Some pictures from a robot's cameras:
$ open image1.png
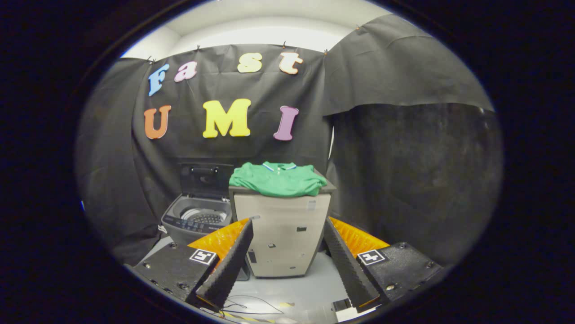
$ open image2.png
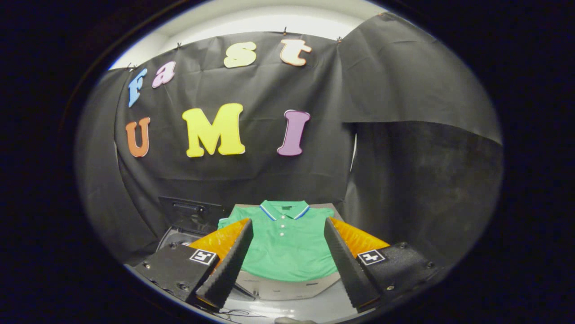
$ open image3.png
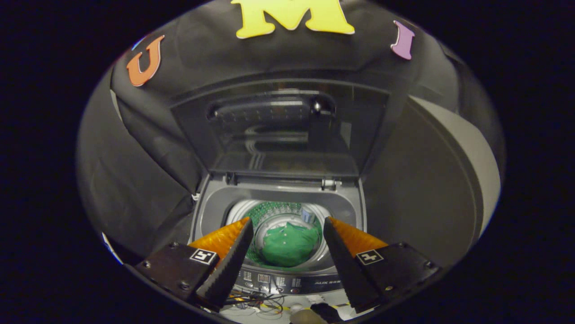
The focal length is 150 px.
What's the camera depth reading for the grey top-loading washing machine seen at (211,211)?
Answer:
27.8 centimeters
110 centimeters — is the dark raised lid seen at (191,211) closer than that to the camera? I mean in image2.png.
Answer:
Yes
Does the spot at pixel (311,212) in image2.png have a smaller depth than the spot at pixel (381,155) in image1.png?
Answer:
Yes
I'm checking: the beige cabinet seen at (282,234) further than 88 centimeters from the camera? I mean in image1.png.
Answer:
No
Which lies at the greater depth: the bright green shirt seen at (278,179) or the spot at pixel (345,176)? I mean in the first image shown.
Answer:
The spot at pixel (345,176)
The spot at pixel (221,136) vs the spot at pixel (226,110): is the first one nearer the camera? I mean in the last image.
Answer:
No
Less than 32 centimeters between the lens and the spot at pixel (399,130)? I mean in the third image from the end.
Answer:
No
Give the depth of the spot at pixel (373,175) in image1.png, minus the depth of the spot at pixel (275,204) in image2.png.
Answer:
18.8 centimeters
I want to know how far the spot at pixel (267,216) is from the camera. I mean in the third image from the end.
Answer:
50.2 centimeters
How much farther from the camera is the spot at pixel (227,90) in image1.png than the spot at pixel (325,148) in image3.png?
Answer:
61.9 centimeters
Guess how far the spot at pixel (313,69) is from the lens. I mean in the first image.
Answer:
92.1 centimeters
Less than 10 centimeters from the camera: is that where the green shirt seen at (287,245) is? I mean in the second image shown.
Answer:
No
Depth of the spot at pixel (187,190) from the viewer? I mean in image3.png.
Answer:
89.3 centimeters
